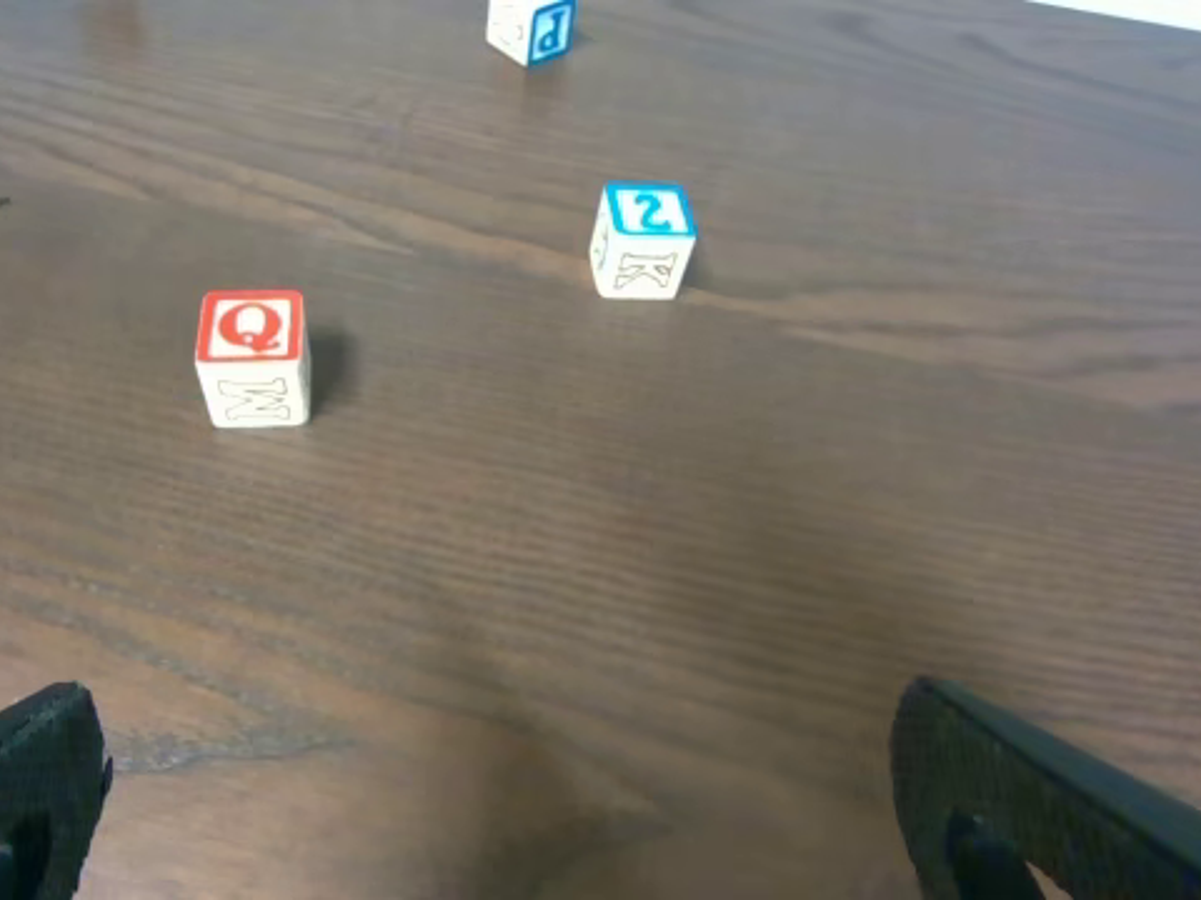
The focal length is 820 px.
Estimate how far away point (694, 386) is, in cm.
28.3
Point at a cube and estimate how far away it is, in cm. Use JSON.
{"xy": [251, 358], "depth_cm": 23.4}
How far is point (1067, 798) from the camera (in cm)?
6.7
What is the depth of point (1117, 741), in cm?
21.8
